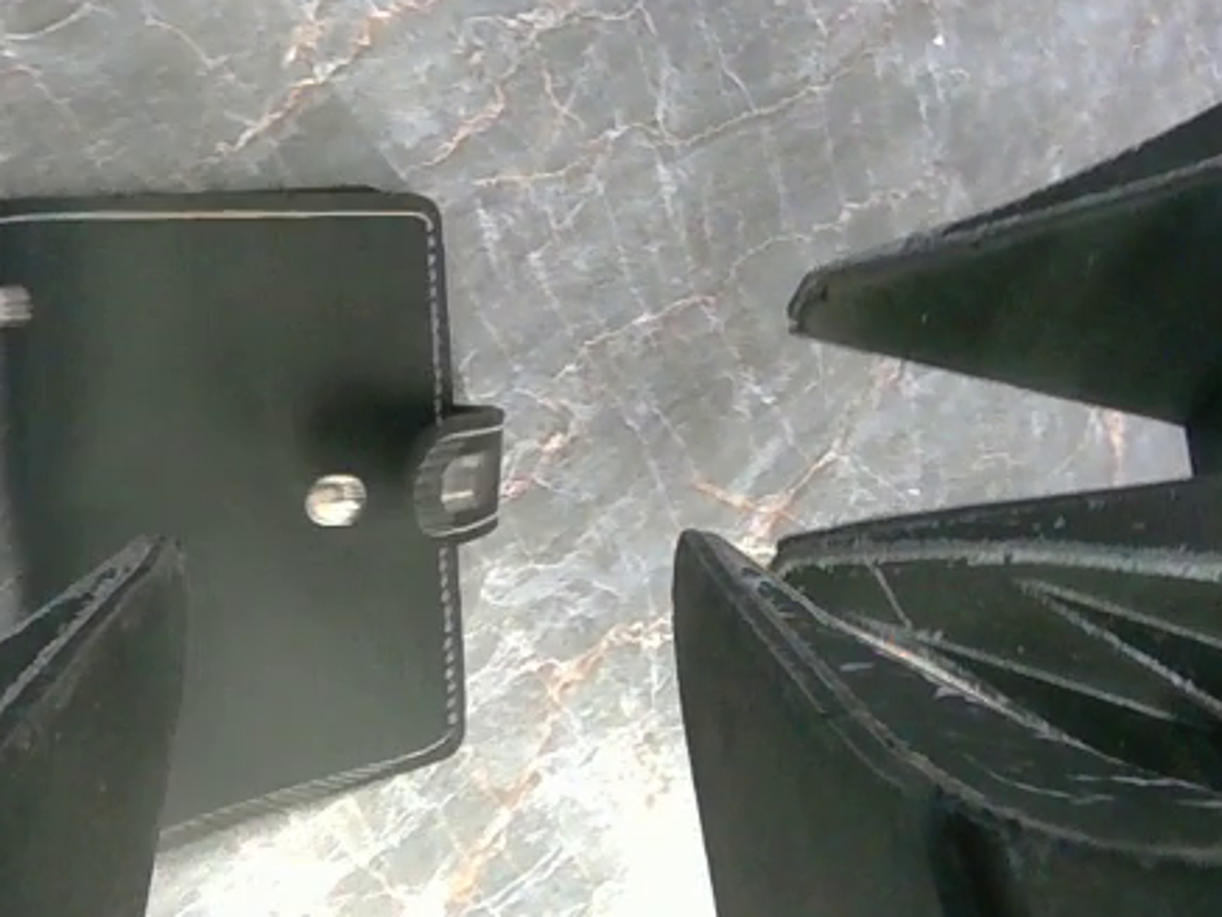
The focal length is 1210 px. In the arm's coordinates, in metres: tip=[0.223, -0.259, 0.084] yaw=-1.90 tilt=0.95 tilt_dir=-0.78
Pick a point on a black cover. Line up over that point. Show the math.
Black cover: pixel (222, 325)
Spot straight below the gripper: (228, 503)
Gap right in the picture ≈ -0.002 m
Gap up in the picture ≈ 0.030 m
Picture right, in the arm's axes = (cos(yaw), sin(yaw)) = (cos(-1.90), sin(-1.90)) = (-0.323, -0.946)
Picture up, in the arm's axes = (-sin(yaw), cos(yaw)) = (0.946, -0.323)
Move = gap right × picture right + gap up × picture up = -0.002 × (-0.323, -0.946) + 0.030 × (0.946, -0.323) = (0.029, -0.008) m
Target = tip + move = (0.223, -0.259) + (0.029, -0.008) = (0.252, -0.267) m
Length of the move = √(0.029² + (-0.008)²) = 0.030 m
Already lined up (within 0.02 m)? 0.030 ≥ 0.02, so no
